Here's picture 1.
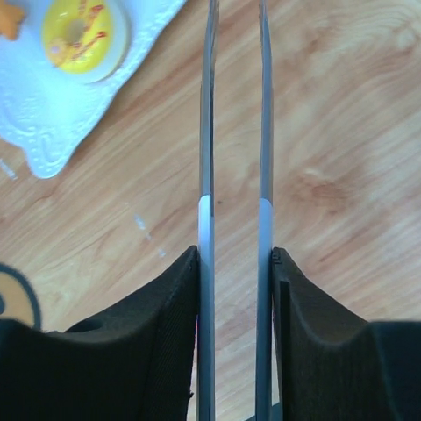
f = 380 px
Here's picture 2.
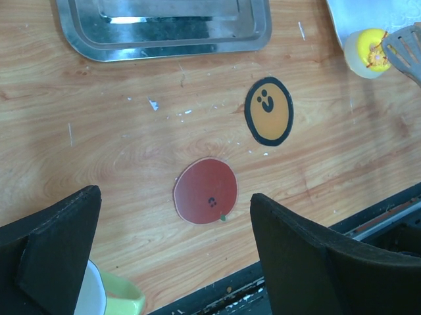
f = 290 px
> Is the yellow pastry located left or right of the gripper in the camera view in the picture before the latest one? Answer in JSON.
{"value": "left"}
